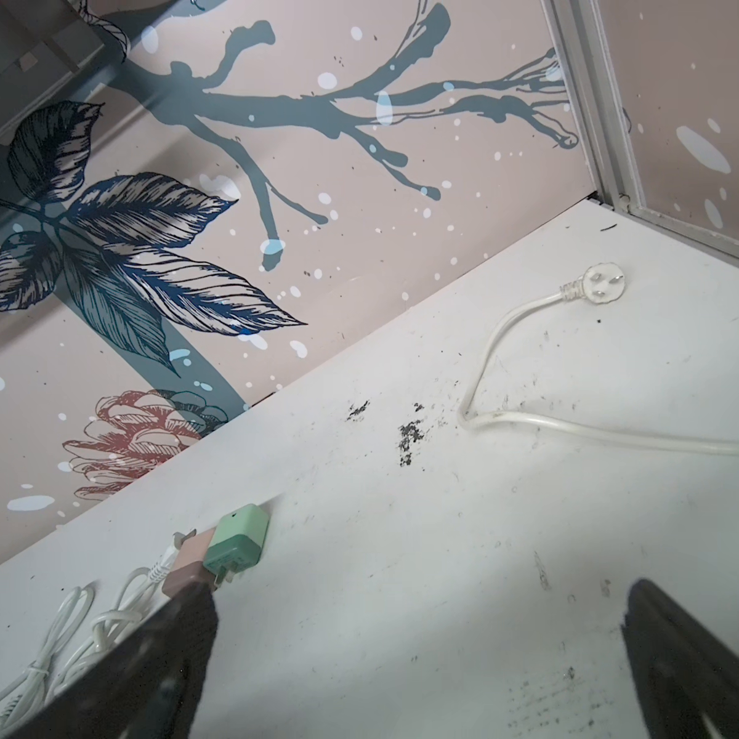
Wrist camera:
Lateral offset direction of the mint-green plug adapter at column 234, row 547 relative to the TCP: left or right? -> Left
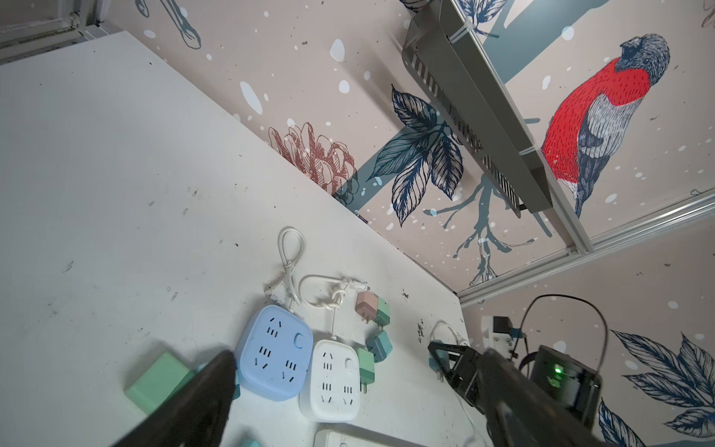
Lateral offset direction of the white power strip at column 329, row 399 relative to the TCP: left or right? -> Left
